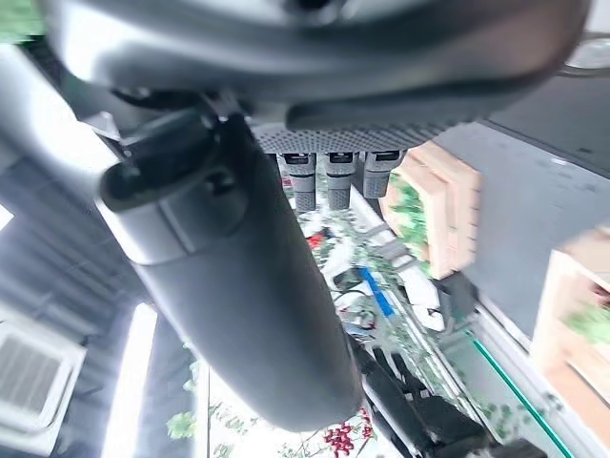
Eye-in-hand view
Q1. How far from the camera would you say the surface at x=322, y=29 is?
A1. 4.3cm.

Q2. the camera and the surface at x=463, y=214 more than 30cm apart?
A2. Yes.

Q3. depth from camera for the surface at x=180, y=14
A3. 4.2cm.

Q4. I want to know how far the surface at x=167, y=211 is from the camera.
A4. 5.5cm.

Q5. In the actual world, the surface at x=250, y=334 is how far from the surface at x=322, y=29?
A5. 6.6cm.

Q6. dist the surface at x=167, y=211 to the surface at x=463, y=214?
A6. 80.7cm.

